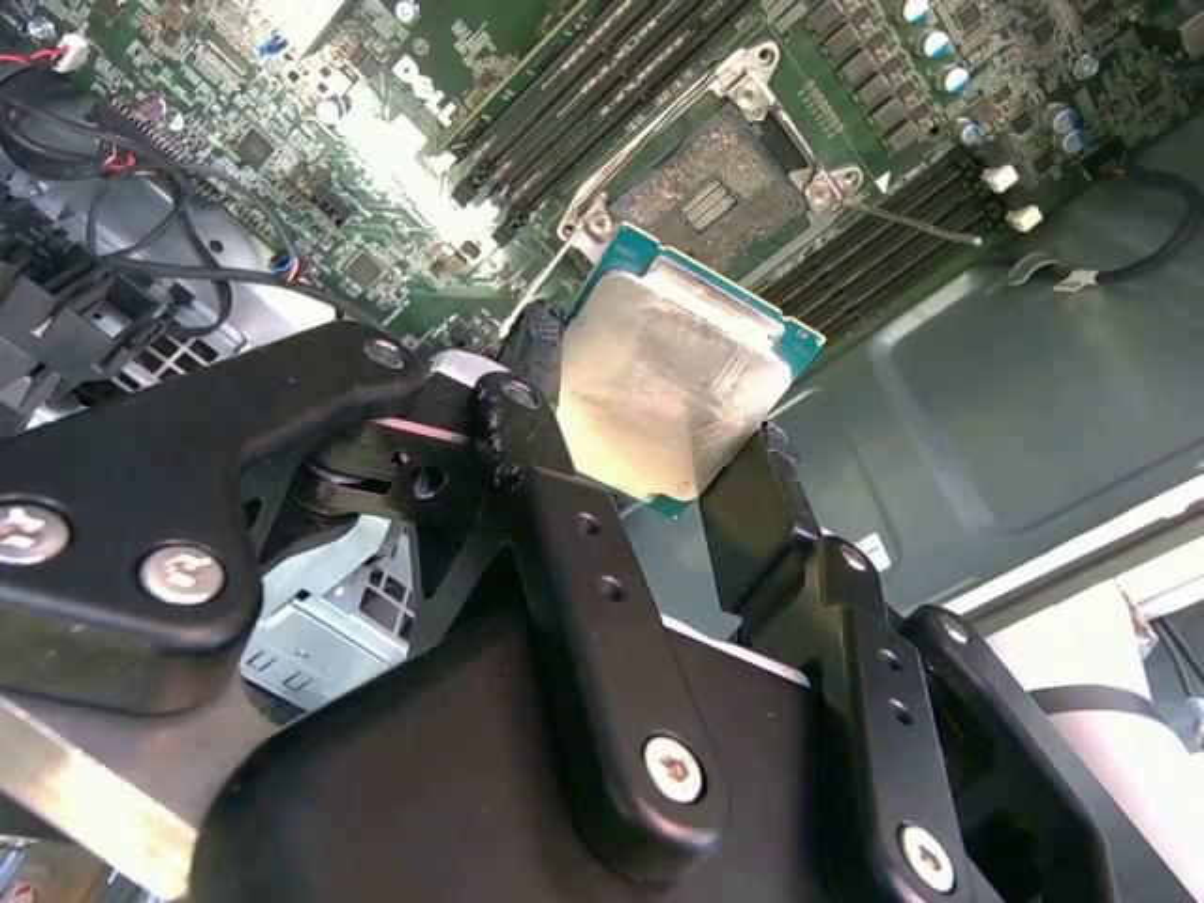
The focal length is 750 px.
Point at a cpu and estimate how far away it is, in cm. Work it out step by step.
Pixel: (668, 388)
Opposite edges: (574, 306), (748, 438)
Apparent size = sqrt((748 - 574)**2 + (438 - 306)**2) = 218 px
Physical size ~ 4.3 cm
Distance from the camera = focal length * physical size / apparent size = 750 * 4.3 / 218 = 14.8 cm
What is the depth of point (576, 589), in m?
0.075
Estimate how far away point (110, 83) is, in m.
0.267
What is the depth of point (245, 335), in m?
0.342
